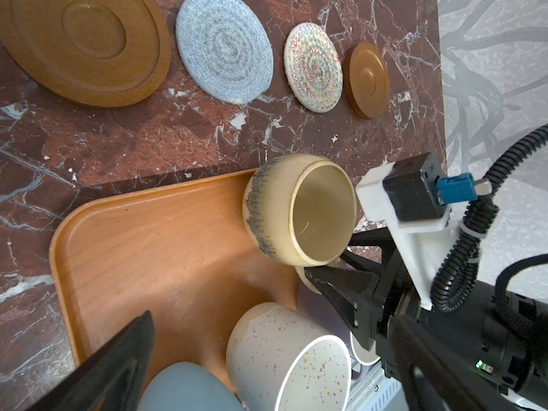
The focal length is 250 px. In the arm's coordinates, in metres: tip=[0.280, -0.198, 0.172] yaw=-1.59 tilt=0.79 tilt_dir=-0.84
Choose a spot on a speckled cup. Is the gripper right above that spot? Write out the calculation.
Speckled cup: at (275, 354)
Going straight down, the gripper lands at: (162, 255)
Gap right in the image ≈ 0.067 m
Gap up in the image ≈ -0.071 m
Image right, in the arm's axes = (cos(yaw), sin(yaw)) = (cos(-1.59), sin(-1.59)) = (-0.019, -1.000)
Image up, in the arm's axes = (-sin(yaw), cos(yaw)) = (1.000, -0.019)
Move = gap right × image right + gap up × image up = 0.067 × (-0.019, -1.000) + (-0.071) × (1.000, -0.019) = (-0.072, -0.066) m
New position = tip + move = (0.280, -0.198) + (-0.072, -0.066) = (0.208, -0.264) m
Distance to move = √((-0.072)² + (-0.066)²) = 0.098 m
Lined up (within 0.02 m)? 0.098 ≥ 0.02, so no
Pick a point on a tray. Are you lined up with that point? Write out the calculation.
Tray: at (148, 243)
Going straight down, the gripper lands at: (162, 255)
Gap right in the image ≈ -0.012 m
Gap up in the image ≈ 0.012 m
Image right, in the arm's axes = (cos(yaw), sin(yaw)) = (cos(-1.59), sin(-1.59)) = (-0.019, -1.000)
Image up, in the arm's axes = (-sin(yaw), cos(yaw)) = (1.000, -0.019)
Move = gap right × image right + gap up × image up = -0.012 × (-0.019, -1.000) + 0.012 × (1.000, -0.019) = (0.012, 0.012) m
New position = tip + move = (0.280, -0.198) + (0.012, 0.012) = (0.292, -0.186) m
Distance to move = √(0.012² + 0.012²) = 0.017 m
Lined up (within 0.02 m)? 0.017 < 0.02, so yes
